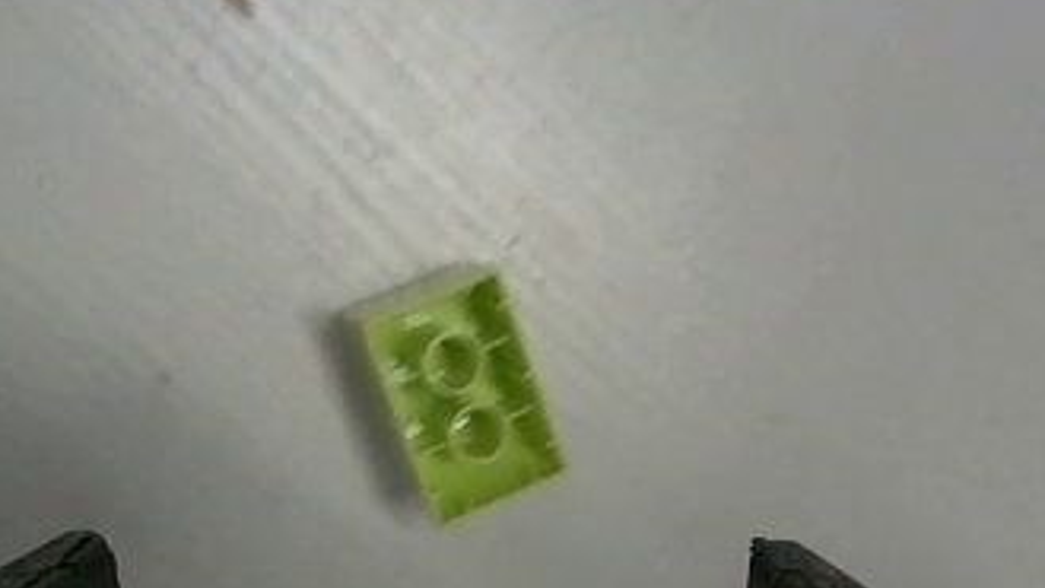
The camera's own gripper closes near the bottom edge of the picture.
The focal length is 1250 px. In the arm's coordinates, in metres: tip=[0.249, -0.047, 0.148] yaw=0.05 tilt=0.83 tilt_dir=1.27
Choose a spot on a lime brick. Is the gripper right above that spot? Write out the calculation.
Lime brick: at (468, 395)
Going straight down, the gripper lands at: (243, 435)
Gap right in the image ≈ 0.044 m
Gap up in the image ≈ 0.009 m
Image right, in the arm's axes = (cos(yaw), sin(yaw)) = (cos(0.05), sin(0.05)) = (0.999, 0.050)
Image up, in the arm's axes = (-sin(yaw), cos(yaw)) = (-0.050, 0.999)
Move = gap right * image right + gap up * image up = 0.044 * (0.999, 0.050) + 0.009 * (-0.050, 0.999) = (0.044, 0.011) m
Goal = tip + move = (0.249, -0.047) + (0.044, 0.011) = (0.293, -0.036) m
Distance to move = sqrt(0.044^2 + 0.011^2) = 0.045 m
Lined up (within 0.02 m)? 0.045 >= 0.02, so no
